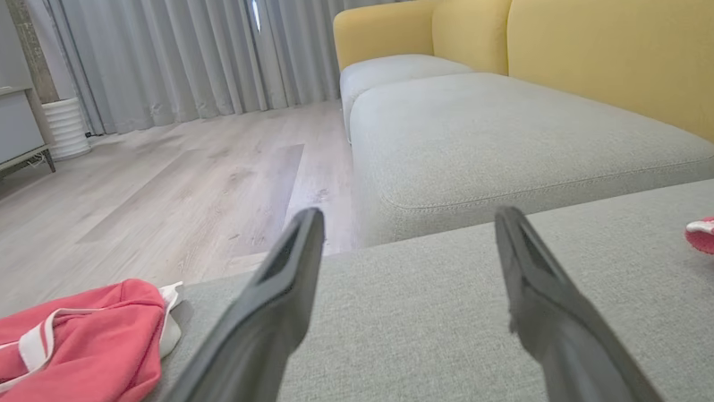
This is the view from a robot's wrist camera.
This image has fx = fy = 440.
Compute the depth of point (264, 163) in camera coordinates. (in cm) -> 216.1 cm
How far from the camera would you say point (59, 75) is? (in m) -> 3.383 m
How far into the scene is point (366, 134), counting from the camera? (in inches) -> 39.6 in
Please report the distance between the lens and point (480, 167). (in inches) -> 24.5 in
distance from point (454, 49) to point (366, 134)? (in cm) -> 142.1 cm
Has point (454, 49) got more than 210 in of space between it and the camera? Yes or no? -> no
